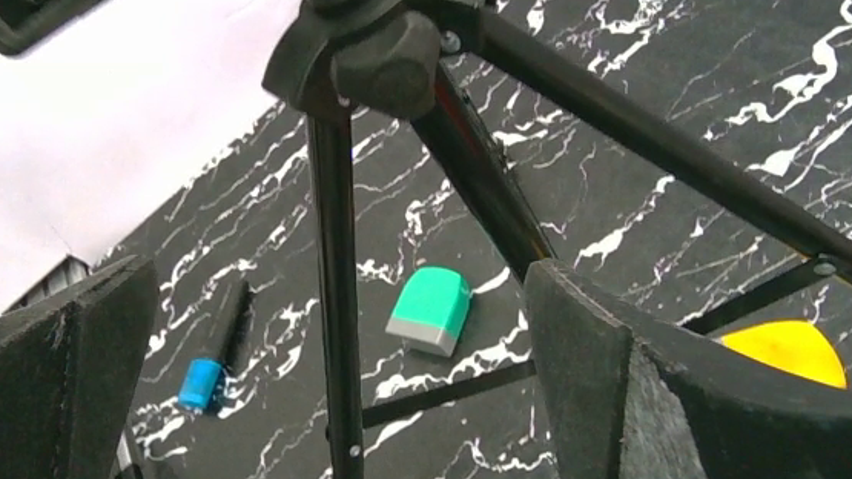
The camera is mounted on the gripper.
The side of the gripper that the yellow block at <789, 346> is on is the right.
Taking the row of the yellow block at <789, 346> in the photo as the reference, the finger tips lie above it.
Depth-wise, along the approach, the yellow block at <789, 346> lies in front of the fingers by 2.3 in.
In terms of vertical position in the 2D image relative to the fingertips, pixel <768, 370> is further down.
